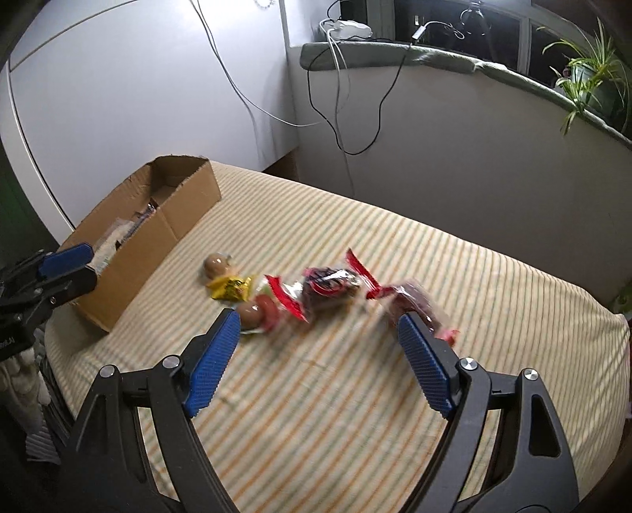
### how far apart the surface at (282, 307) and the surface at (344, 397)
9.2 centimeters

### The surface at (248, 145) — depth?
54.3 centimeters

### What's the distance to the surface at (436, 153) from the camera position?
47.4 centimeters

